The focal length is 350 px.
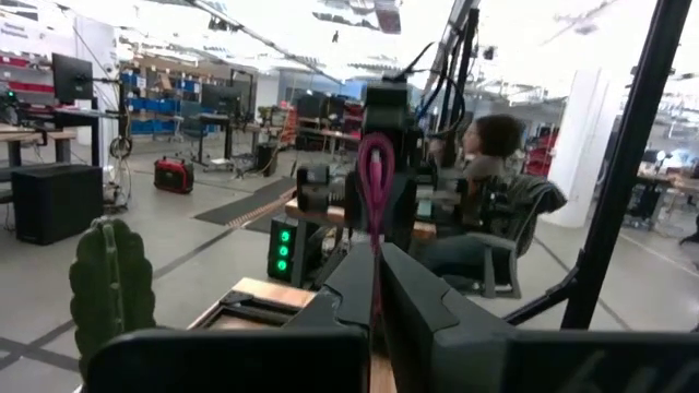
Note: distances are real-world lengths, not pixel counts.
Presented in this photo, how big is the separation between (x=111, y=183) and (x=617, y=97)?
5831mm

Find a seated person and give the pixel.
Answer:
[492,174]

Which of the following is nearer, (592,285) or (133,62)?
(592,285)

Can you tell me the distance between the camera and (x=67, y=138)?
3.112 m

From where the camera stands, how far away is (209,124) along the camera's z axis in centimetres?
555.9

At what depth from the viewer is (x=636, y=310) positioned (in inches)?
118.48

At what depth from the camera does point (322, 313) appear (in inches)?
2.51

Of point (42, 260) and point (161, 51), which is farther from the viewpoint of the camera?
point (161, 51)

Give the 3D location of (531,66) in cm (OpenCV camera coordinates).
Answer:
(254.7, -189.3, 498.1)

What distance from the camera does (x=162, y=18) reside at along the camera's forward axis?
511.3 centimetres

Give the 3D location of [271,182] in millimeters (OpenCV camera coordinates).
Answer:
(-1194, -245, 5257)

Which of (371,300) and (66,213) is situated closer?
(371,300)

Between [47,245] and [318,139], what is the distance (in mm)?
3834

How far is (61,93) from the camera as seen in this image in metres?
3.350

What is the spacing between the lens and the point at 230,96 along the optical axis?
5465mm

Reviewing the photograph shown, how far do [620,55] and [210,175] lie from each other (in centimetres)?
555.2

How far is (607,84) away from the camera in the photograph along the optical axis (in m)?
4.191

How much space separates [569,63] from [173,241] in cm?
535.7
